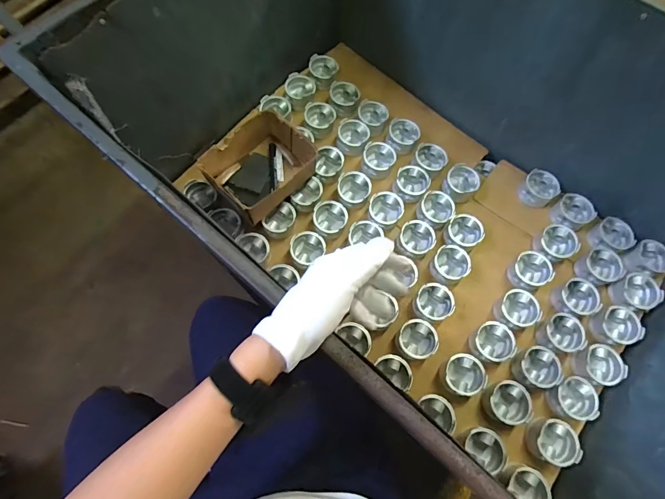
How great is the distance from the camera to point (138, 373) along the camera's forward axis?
1.048m

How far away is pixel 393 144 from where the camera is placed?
36.24 inches

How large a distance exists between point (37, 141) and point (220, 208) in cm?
78.4

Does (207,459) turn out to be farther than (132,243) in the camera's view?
No

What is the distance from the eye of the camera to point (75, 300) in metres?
1.032

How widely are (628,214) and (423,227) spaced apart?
0.460 metres

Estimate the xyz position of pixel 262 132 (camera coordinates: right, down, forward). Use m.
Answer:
(-0.161, -0.268, 0.835)

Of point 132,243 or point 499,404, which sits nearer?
point 499,404

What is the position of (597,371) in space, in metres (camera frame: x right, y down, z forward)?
(0.528, 0.243, 0.721)

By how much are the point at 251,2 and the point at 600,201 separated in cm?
89.7

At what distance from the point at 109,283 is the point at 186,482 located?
0.963 meters

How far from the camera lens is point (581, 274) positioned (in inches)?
31.59

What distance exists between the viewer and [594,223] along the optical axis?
853 mm

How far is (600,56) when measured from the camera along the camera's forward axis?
0.640 meters

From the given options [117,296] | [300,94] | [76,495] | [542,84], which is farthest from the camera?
[117,296]

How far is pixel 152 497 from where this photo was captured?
0.261 m

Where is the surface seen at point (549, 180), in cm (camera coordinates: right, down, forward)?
(51.7, -16.4, 86.2)

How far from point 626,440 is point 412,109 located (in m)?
0.860

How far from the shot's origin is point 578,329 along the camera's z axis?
0.744 m

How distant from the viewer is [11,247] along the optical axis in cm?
107.6

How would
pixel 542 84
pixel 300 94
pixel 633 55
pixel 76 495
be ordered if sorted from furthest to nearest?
pixel 300 94 > pixel 542 84 > pixel 633 55 > pixel 76 495

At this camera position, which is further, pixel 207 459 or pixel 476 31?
pixel 476 31

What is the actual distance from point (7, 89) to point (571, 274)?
66.52 inches
